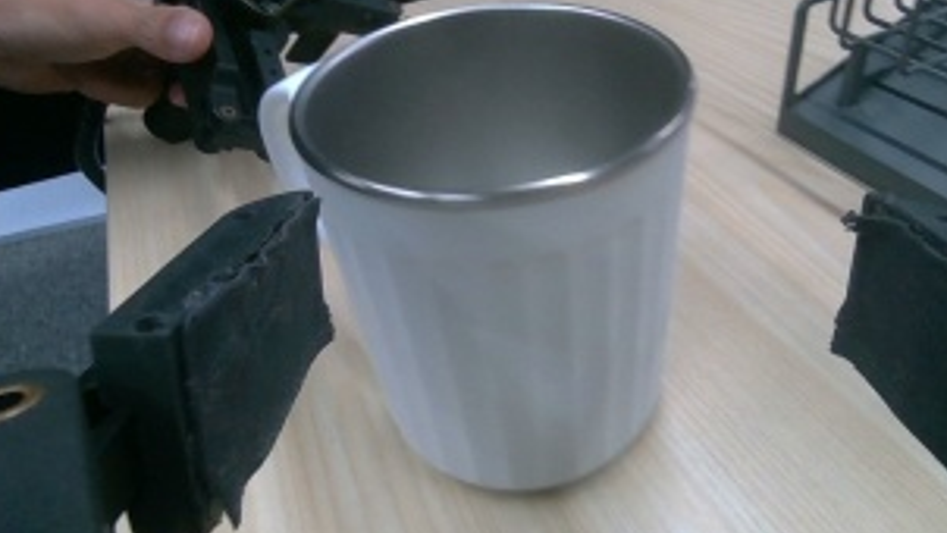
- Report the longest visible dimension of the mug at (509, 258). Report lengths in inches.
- 5.0 inches or so.
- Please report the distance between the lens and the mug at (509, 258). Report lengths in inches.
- 5.0 inches or so.
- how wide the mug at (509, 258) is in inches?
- 3.2 inches or so.
